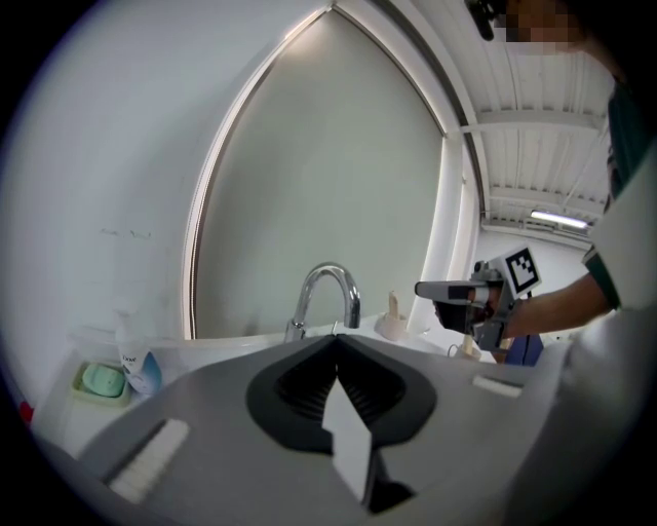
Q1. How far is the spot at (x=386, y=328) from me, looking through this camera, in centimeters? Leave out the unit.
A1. 55.9

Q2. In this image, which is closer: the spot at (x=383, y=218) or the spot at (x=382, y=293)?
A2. spot at (x=383, y=218)

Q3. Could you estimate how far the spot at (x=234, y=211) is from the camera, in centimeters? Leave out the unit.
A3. 36.4

